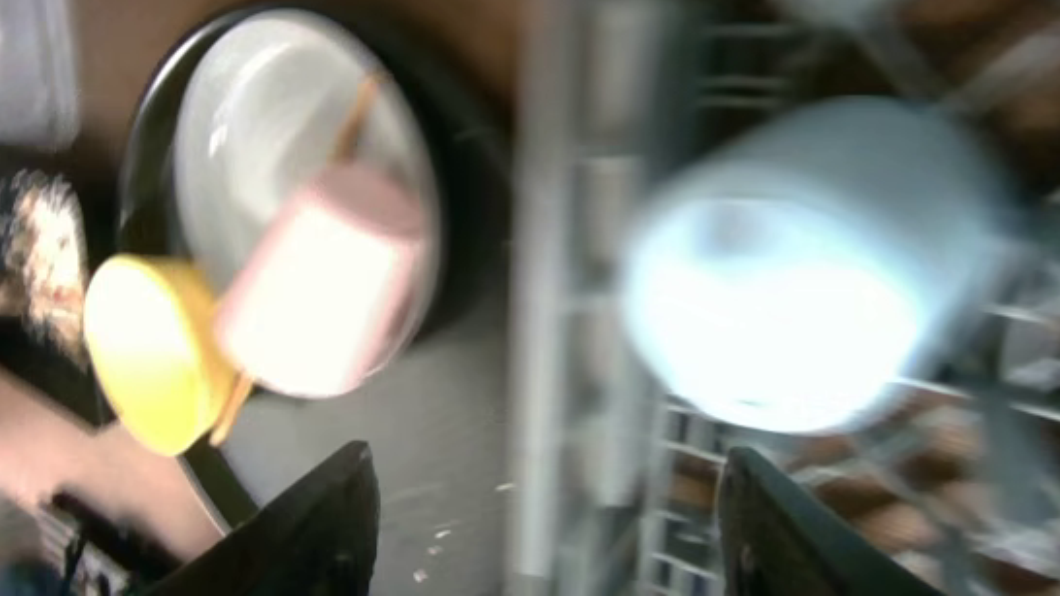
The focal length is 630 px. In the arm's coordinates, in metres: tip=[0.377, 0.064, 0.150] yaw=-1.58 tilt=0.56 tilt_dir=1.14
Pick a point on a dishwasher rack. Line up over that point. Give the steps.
Dishwasher rack: at (1024, 515)
Spot straight below the gripper: (659, 359)
Offset right in the image ≈ 0.073 m
Offset up in the image ≈ -0.028 m
Image right, in the arm's axes = (cos(yaw), sin(yaw)) = (cos(-1.58), sin(-1.58)) = (-0.009, -1.000)
Image up, in the arm's axes = (-sin(yaw), cos(yaw)) = (1.000, -0.009)
Move = offset right * image right + offset up * image up = 0.073 * (-0.009, -1.000) + (-0.028) * (1.000, -0.009) = (-0.029, -0.073) m
Target = tip + move = (0.377, 0.064) + (-0.029, -0.073) = (0.348, -0.009) m
Distance to move = sqrt((-0.029)^2 + (-0.073)^2) = 0.079 m
Lined up already (within 0.02 m)? 0.079 >= 0.02, so no
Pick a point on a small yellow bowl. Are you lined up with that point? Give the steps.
Small yellow bowl: at (165, 373)
Spot straight below the gripper: (659, 359)
Offset right in the image ≈ -0.347 m
Offset up in the image ≈ -0.109 m
Image right, in the arm's axes = (cos(yaw), sin(yaw)) = (cos(-1.58), sin(-1.58)) = (-0.009, -1.000)
Image up, in the arm's axes = (-sin(yaw), cos(yaw)) = (1.000, -0.009)
Move = offset right * image right + offset up * image up = -0.347 * (-0.009, -1.000) + (-0.109) * (1.000, -0.009) = (-0.106, 0.348) m
Target = tip + move = (0.377, 0.064) + (-0.106, 0.348) = (0.271, 0.412) m
Distance to move = sqrt((-0.106)^2 + 0.348^2) = 0.364 m
Lined up (within 0.02 m)? 0.364 >= 0.02, so no
